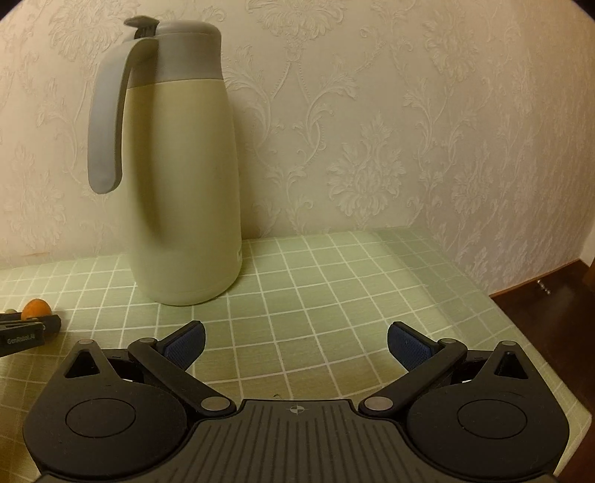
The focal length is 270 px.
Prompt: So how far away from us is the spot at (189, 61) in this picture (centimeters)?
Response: The depth is 16.6 centimeters.

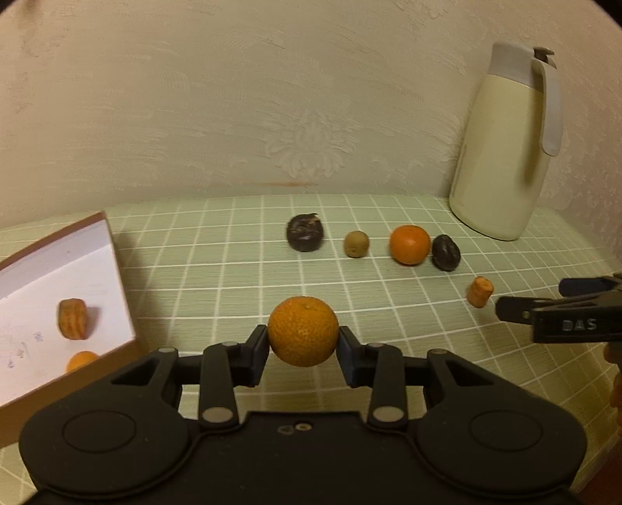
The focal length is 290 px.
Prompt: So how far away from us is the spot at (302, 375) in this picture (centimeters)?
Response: The depth is 18.9 centimeters.

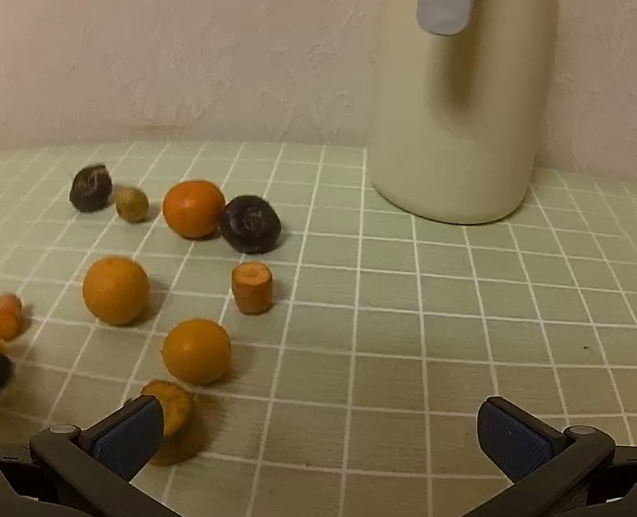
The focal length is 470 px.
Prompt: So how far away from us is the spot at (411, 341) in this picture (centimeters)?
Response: The depth is 26.1 centimeters.

